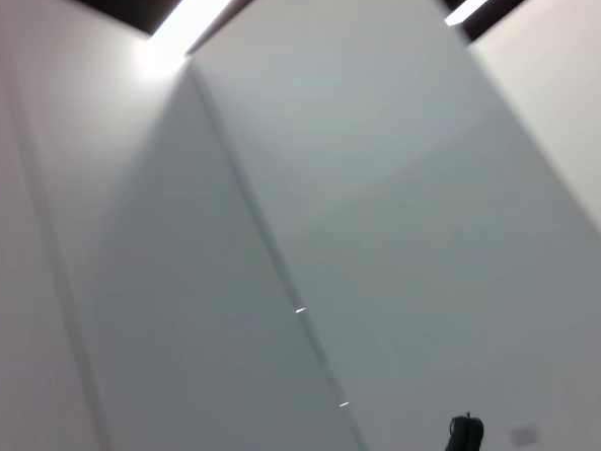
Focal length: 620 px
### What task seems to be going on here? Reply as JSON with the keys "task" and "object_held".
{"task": "none evident", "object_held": null}

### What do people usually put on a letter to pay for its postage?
A stamp

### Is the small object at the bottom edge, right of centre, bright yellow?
No, it's black.

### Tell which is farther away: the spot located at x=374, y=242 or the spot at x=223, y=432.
The spot located at x=374, y=242.

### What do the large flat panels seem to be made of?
They look like smooth, rigid sheets, perhaps painted board or plastic, though the exact material isn't clear.

